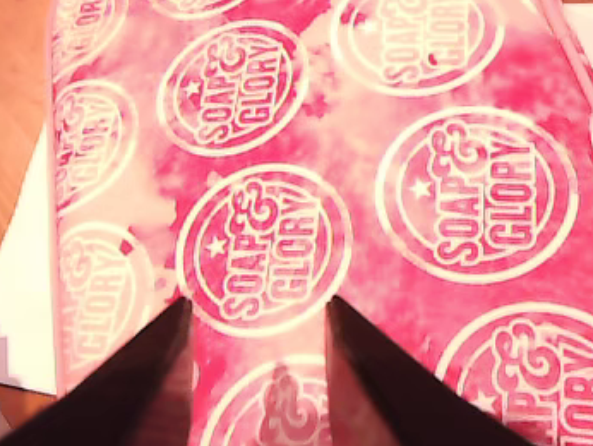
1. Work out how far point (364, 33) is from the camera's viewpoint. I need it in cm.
about 25.8cm
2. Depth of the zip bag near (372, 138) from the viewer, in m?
about 0.242m
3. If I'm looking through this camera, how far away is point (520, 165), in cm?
about 22.7cm
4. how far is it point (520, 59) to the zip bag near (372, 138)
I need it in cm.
about 5.1cm
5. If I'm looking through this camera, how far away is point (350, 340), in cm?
about 11.4cm
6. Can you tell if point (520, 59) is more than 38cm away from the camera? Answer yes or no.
no
